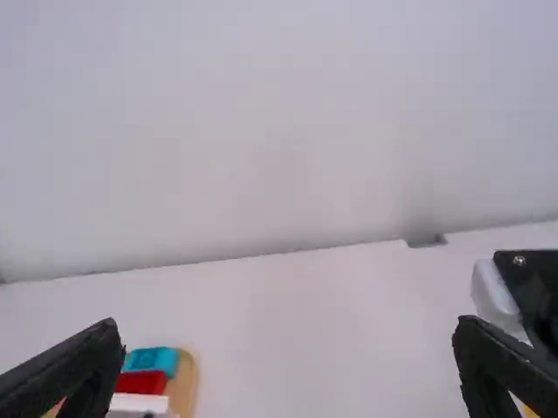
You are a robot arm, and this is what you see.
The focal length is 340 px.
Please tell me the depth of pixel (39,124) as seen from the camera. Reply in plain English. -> About 0.494 m.
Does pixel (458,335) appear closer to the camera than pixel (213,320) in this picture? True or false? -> true
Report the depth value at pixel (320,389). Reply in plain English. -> I'd estimate 0.367 m.
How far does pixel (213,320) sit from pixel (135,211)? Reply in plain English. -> It comes to 0.228 m.
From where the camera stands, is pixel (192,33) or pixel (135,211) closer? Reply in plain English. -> Closer: pixel (192,33)
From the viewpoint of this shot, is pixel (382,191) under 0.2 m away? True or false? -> false
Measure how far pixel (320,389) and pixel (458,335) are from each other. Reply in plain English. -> About 0.319 m.
